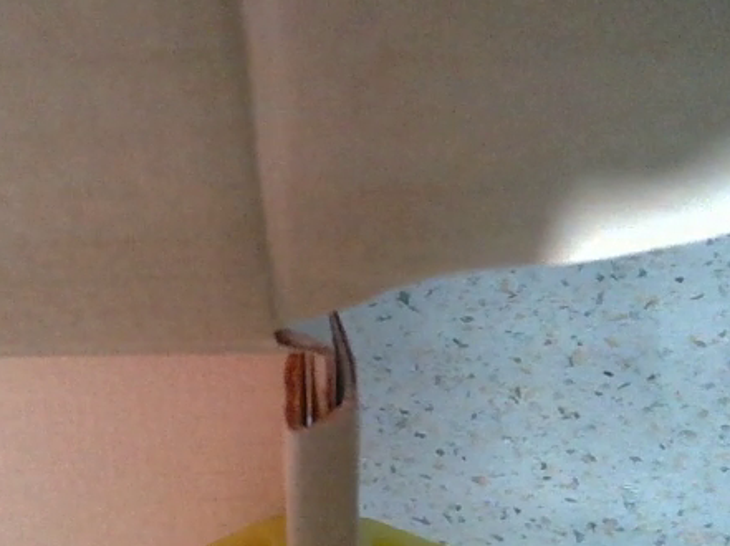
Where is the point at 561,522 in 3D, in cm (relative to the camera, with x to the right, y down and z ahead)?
(5.6, 7.1, 18.4)

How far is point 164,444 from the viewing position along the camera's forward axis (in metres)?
0.092

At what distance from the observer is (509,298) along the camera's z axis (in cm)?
18.7

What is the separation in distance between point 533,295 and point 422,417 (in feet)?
0.159

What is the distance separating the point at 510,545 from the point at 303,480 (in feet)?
0.532

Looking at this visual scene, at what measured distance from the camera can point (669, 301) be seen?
175 mm

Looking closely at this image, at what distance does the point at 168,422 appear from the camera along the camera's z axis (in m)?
0.091

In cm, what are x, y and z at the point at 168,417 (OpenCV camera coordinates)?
(-2.9, 2.1, 9.1)

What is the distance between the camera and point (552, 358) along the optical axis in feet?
0.604

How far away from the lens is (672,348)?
0.575ft

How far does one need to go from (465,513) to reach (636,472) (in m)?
0.049

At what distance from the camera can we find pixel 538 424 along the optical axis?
18.6 cm

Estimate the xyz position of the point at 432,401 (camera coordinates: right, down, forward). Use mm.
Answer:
(20, 38, 194)

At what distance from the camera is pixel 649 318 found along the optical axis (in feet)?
0.580

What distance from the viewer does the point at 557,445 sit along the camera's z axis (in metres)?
0.184

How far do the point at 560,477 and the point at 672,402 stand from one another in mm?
36

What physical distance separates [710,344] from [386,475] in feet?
0.319
